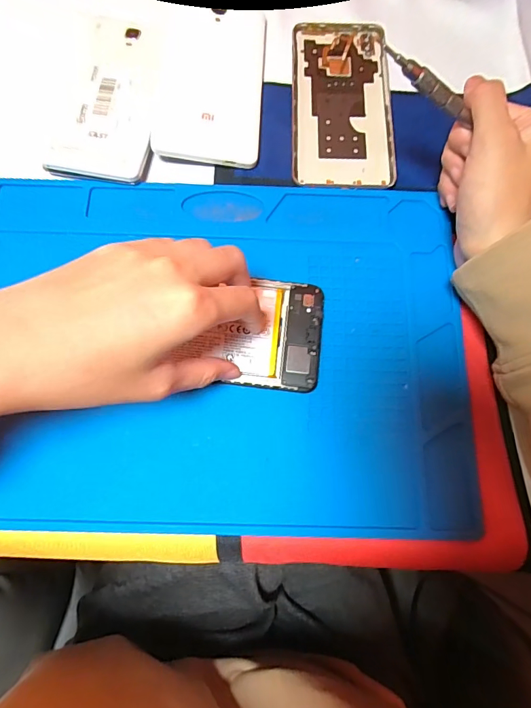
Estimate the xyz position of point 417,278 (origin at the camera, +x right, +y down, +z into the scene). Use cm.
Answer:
(10.2, -5.1, 27.3)

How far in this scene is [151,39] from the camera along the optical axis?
31.3cm

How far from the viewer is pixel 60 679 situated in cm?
24.0

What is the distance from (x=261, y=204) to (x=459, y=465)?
8.39 inches

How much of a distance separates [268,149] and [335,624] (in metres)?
0.432

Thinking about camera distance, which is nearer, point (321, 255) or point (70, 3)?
point (321, 255)

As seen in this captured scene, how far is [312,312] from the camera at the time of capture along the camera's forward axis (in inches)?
10.23

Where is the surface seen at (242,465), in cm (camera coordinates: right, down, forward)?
(-1.4, 6.6, 24.3)

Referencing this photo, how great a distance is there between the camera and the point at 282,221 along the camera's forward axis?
28.4cm

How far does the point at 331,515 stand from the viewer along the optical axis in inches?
9.40

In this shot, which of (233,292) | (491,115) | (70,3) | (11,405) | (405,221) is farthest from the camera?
(70,3)

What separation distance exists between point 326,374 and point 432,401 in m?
0.067

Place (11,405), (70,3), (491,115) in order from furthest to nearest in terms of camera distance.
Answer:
(70,3) → (491,115) → (11,405)

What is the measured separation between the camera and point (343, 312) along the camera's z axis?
26.8 centimetres

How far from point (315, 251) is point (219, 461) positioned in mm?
152

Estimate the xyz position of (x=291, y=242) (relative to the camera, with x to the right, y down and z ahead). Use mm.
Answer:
(18, -77, 280)

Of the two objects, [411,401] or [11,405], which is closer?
[11,405]

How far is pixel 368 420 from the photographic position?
252 millimetres

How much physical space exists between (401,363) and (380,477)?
0.237 feet

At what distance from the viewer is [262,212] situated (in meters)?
0.286

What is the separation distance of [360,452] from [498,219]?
0.153 meters

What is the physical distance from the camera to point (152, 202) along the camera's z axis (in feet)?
0.939
